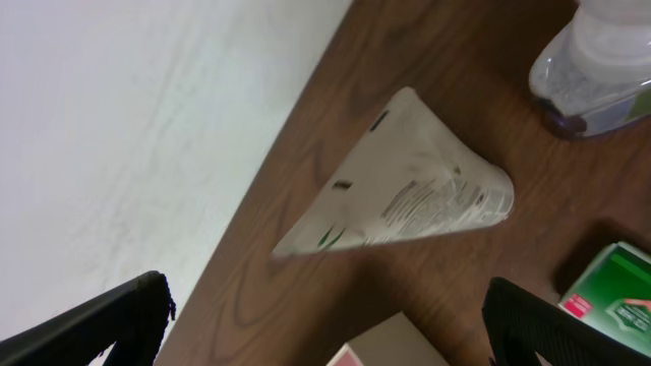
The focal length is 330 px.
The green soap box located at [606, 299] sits 206 mm from the gripper's fingertips.
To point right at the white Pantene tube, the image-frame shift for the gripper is up.
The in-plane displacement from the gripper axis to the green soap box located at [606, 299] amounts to 173 mm right and 77 mm down.
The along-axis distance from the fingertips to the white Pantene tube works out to 46 mm.
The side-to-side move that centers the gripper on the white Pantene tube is 35 mm right.
